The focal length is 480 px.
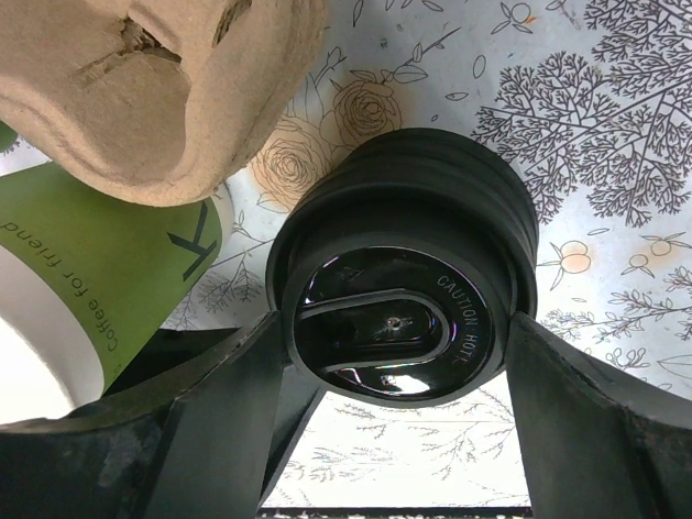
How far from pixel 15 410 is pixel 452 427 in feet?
0.633

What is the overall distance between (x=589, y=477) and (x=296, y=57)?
0.109 meters

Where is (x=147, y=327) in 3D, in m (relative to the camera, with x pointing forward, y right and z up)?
(0.185, -0.073, -0.025)

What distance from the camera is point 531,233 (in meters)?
0.166

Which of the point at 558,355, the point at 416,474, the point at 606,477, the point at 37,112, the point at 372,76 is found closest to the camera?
the point at 606,477

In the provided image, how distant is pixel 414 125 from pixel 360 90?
0.077 ft

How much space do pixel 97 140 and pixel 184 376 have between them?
90 millimetres

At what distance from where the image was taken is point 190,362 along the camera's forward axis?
0.347ft

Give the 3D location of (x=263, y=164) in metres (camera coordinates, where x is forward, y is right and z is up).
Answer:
(0.208, -0.035, 0.041)

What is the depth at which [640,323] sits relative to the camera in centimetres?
18.2

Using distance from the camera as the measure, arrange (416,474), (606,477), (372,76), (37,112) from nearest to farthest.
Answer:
(606,477) < (37,112) < (372,76) < (416,474)

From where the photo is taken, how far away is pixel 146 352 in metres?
0.224

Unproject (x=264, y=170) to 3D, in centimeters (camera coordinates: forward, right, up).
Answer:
(21.0, -3.4, 3.8)

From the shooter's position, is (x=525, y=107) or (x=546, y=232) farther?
(x=546, y=232)

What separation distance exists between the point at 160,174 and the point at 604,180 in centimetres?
14.6

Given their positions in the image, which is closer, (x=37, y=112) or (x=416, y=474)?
(x=37, y=112)

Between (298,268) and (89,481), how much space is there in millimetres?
89

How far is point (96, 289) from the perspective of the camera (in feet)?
0.541

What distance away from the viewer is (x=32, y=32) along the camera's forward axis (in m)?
0.155

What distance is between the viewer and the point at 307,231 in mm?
149

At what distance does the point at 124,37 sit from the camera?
0.164m

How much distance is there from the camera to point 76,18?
162mm
